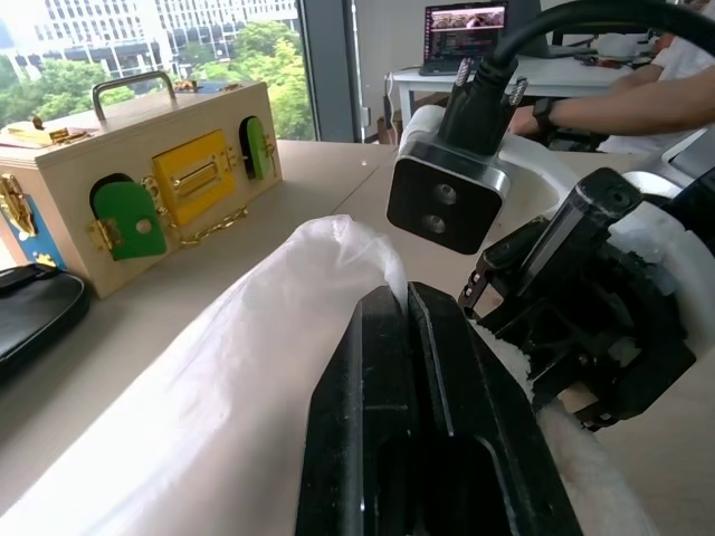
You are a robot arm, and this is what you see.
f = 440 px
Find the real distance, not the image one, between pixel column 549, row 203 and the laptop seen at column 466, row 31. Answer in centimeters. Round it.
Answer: approx. 109 centimeters
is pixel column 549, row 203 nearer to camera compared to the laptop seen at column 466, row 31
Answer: yes
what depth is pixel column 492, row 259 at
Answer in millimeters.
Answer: approx. 132 millimeters
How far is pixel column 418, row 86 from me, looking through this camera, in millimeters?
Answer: approx. 1053 millimeters
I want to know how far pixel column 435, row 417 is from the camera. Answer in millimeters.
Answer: approx. 60 millimeters
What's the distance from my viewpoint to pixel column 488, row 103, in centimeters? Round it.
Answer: approx. 12 centimeters
